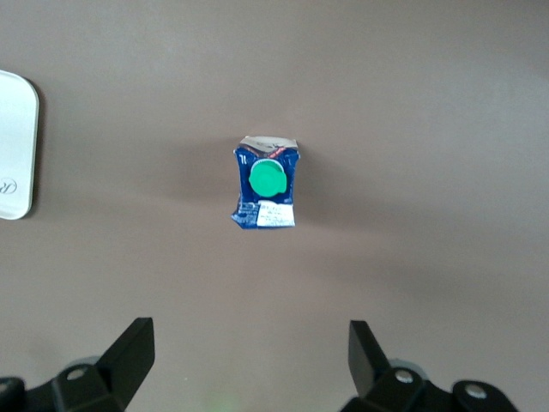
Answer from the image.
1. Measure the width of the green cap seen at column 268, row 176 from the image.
About 35 millimeters
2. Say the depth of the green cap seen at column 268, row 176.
About 301 millimeters
